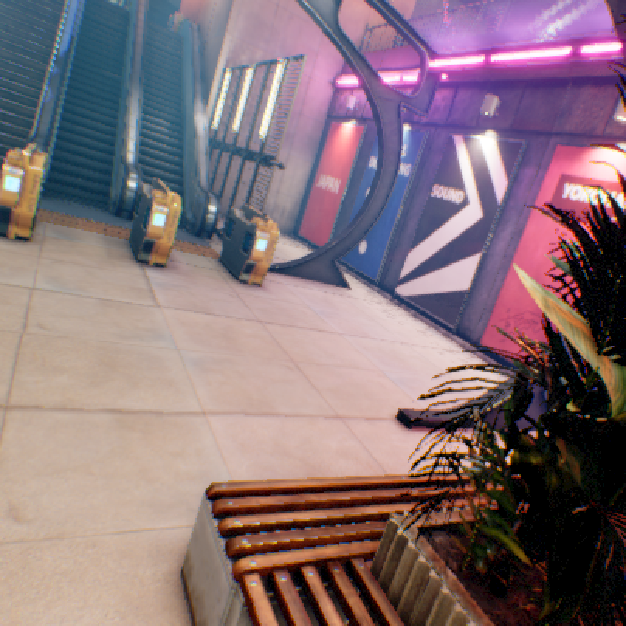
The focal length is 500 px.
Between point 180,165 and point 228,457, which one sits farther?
point 180,165

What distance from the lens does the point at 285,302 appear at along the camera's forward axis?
9.85m

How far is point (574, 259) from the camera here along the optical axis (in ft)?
6.77

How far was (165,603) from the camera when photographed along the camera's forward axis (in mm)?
2858

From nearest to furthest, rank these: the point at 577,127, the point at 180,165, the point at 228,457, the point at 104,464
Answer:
the point at 104,464 < the point at 228,457 < the point at 577,127 < the point at 180,165

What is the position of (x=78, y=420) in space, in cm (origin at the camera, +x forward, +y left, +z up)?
(430, 184, -86)

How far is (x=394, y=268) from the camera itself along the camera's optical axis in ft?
44.8

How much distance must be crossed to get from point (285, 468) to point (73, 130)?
46.8 ft

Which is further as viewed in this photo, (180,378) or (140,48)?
(140,48)

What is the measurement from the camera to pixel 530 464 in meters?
1.77

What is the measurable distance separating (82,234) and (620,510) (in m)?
10.4

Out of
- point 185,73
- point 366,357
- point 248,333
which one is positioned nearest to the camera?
point 248,333

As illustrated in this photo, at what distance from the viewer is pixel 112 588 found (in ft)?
9.45

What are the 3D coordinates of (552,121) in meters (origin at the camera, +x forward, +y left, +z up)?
(9.48, -4.91, 3.92)

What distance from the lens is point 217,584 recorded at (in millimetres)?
2551

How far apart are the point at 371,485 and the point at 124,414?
234cm

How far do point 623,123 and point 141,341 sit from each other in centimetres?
841

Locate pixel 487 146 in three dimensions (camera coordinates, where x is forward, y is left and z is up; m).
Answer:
(10.91, -4.05, 3.84)

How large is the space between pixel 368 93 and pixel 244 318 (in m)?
6.78

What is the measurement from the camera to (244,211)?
11.5 metres

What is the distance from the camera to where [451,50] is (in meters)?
12.9

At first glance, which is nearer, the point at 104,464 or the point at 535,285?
the point at 535,285

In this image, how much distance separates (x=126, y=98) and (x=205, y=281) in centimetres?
960
